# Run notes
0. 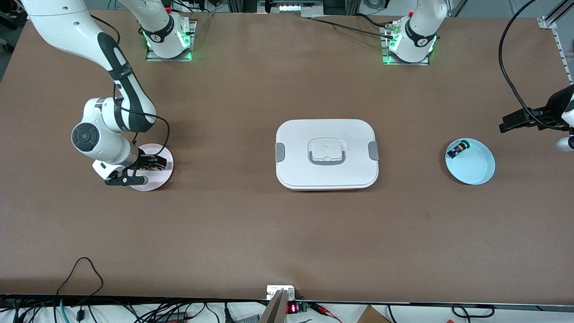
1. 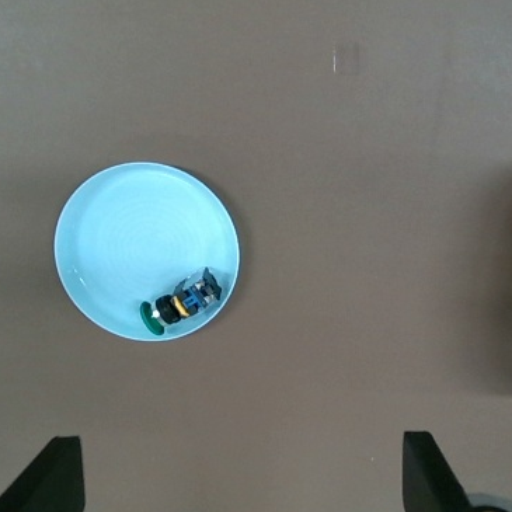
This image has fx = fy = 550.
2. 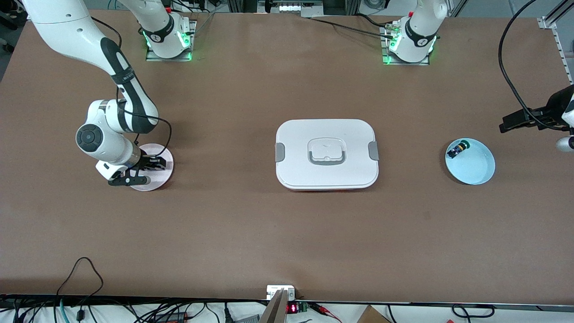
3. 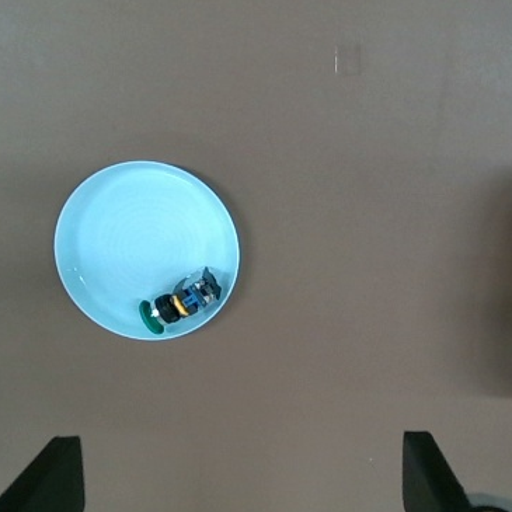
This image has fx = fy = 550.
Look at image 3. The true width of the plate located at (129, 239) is 18.8 centimeters.
